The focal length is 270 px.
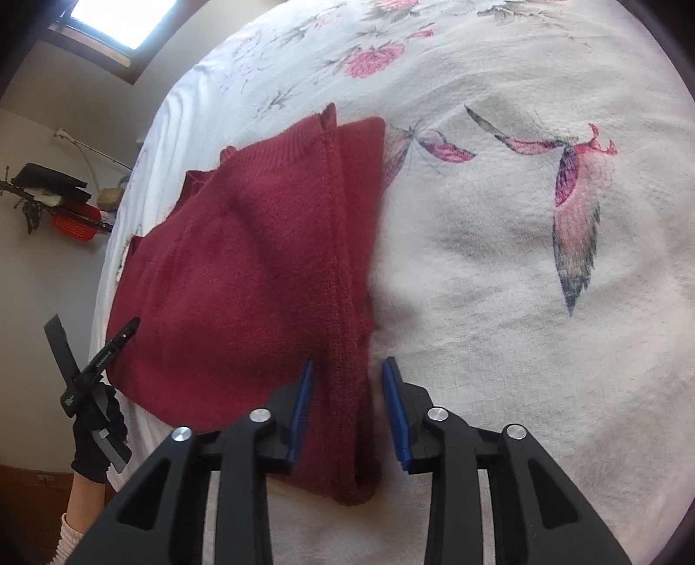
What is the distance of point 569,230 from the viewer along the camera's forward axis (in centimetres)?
9.5

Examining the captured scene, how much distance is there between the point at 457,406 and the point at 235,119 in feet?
1.603

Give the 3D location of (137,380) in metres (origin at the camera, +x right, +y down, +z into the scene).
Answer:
(-0.276, 0.111, 0.254)

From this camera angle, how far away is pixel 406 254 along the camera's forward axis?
144mm

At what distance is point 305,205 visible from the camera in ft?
0.490

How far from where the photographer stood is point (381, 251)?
0.151 metres

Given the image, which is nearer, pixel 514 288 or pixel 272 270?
pixel 514 288

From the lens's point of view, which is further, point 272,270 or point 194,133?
point 194,133

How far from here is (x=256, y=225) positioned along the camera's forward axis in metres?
0.173

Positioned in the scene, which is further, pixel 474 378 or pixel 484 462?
pixel 474 378

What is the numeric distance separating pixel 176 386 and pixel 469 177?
0.939 feet

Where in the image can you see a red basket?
[75, 221]

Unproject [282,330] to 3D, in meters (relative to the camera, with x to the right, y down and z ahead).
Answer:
(-0.037, 0.019, 0.142)

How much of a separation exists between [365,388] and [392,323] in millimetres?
36

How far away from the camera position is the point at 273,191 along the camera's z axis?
168mm

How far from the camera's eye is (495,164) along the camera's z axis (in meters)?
0.123

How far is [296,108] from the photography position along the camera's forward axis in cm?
25.7

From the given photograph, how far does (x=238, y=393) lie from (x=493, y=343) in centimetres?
15.6
